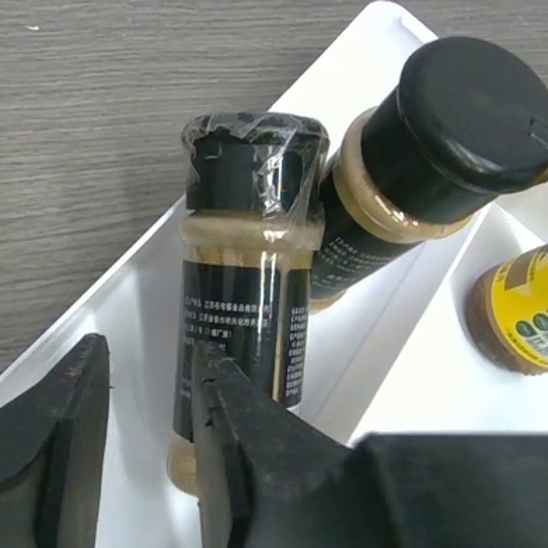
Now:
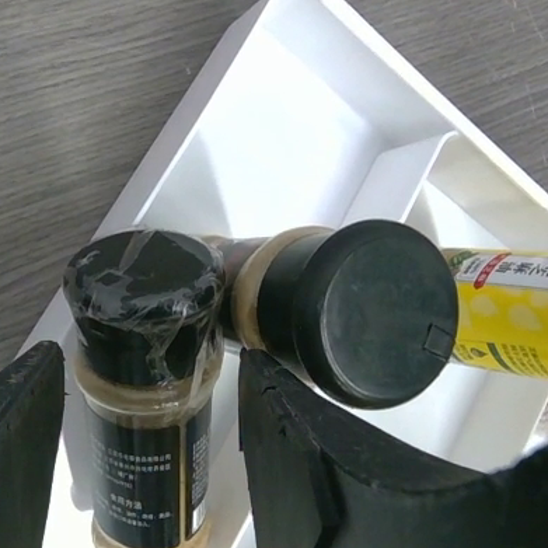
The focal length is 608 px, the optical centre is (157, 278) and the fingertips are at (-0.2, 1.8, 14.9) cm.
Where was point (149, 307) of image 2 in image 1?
[263, 117]
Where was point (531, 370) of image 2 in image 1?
out of view
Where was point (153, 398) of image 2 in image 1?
[255, 228]
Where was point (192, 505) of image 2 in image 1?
[287, 387]
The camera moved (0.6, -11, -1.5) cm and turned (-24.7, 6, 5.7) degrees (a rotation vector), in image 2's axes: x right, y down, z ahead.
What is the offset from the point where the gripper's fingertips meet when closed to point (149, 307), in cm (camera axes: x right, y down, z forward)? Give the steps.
Same point in image 1: (263, 117)
Lens distortion: small
With the camera's turn undone = (263, 117) rotated by (24.7, -6, -5.7) degrees = (180, -229)
Disparity in y = -229 - 307 = -536 px
Pixels from centre = -229 - 278 = -507 px
Depth = (focal length * move down - pixels from centre * move ahead) / disparity = (608 * (-11) - (-507) * (-1.5)) / (-536) = (-6688 - 760.5) / (-536) = -7448.5 / (-536) = 13.9 cm
Right of the camera = (x - centre x) * depth / focal length = (149 - 157) * 13.9 / 608 = -0.2 cm
Down from the camera = (y - centre y) * depth / focal length = (307 - 278) * 13.9 / 608 = 0.7 cm
From the fingertips = (right, down, depth) - fingertips = (-0.2, 0.7, 13.9) - (-0.2, 1.8, 14.9) = (0.0, -1.1, -1.0) cm
Between the fingers? maybe
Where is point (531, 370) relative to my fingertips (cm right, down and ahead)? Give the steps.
Same point in image 1: out of view, so can't triangulate
Depth by eye ≈ 18.5 cm
Right of the camera = (x - centre x) * depth / focal length = (531 - 157) * 18.5 / 608 = 11.4 cm
Down from the camera = (y - centre y) * depth / focal length = (370 - 278) * 18.5 / 608 = 2.8 cm
From the fingertips = (right, down, depth) - fingertips = (11.4, 2.8, 18.5) - (-0.2, 1.8, 14.9) = (11.6, 1.0, 3.6) cm
Between the fingers? no
